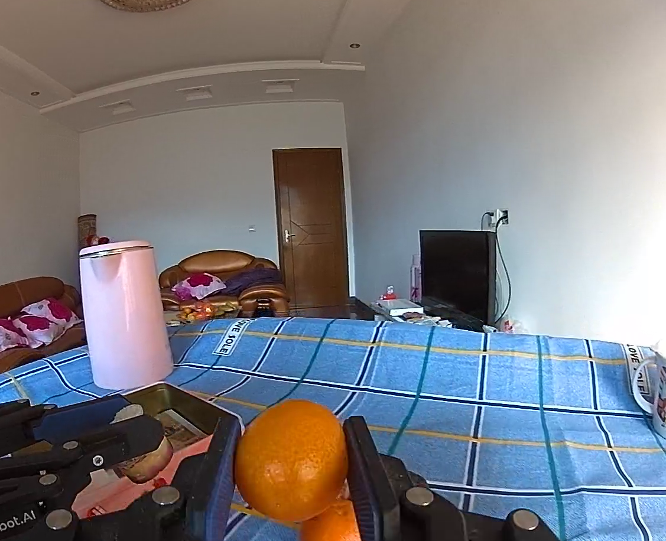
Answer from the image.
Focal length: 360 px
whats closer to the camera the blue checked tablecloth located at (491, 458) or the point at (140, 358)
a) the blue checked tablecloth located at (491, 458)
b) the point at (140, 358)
a
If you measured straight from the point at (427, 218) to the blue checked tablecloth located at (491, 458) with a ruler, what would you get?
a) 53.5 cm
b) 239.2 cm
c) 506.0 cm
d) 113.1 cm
b
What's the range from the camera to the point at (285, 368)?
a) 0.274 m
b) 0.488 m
b
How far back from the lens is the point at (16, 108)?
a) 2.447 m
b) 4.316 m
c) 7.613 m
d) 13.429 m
a
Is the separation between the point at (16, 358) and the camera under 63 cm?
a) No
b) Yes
a
